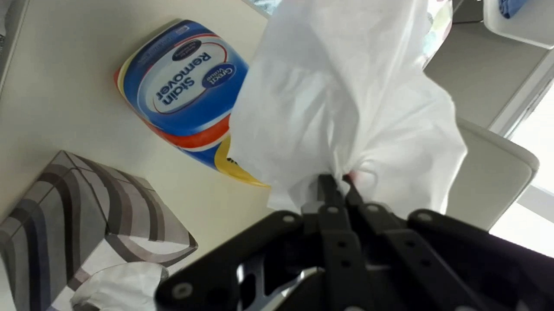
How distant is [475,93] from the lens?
2014 mm

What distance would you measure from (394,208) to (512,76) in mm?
2267

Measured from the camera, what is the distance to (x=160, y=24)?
1.098ft

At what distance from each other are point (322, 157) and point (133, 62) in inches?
9.69

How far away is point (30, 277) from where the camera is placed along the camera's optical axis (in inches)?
10.60

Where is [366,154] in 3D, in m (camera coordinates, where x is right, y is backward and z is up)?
(0.045, -0.165, 0.002)

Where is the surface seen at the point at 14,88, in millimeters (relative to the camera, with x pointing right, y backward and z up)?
(-231, -277, 60)

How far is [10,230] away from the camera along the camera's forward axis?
30.8cm

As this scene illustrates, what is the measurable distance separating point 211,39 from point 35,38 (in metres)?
0.146

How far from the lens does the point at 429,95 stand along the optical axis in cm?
16.8

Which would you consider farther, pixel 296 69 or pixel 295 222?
pixel 296 69

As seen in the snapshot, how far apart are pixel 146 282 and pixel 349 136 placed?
262 mm

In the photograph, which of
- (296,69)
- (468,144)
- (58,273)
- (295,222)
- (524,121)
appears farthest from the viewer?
(524,121)

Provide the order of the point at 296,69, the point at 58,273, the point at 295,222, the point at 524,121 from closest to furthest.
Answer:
the point at 295,222 < the point at 296,69 < the point at 58,273 < the point at 524,121

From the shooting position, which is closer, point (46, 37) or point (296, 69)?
point (296, 69)

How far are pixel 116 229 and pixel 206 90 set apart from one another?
139mm

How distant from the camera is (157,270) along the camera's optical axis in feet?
1.037

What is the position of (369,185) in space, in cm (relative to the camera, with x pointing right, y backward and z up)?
(4.6, -16.4, -1.4)

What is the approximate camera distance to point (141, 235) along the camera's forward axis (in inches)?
11.21

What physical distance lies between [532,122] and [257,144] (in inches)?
91.18

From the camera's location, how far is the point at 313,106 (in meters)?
0.160

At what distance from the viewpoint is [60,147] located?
0.327 m

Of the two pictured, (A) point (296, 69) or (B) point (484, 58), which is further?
(B) point (484, 58)
